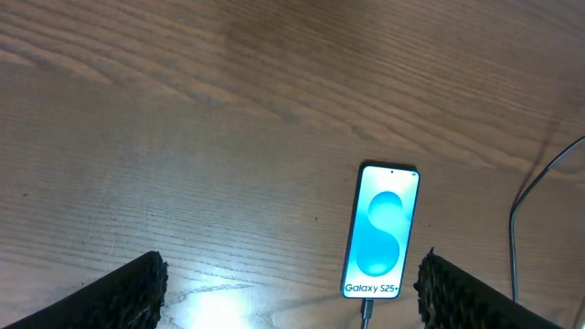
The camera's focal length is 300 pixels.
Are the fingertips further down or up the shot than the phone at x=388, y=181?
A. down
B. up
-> A
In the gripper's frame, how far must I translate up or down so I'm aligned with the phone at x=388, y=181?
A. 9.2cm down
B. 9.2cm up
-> A
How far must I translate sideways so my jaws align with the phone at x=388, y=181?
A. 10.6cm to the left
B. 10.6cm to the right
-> B
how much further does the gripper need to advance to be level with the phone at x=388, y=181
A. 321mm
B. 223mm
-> B
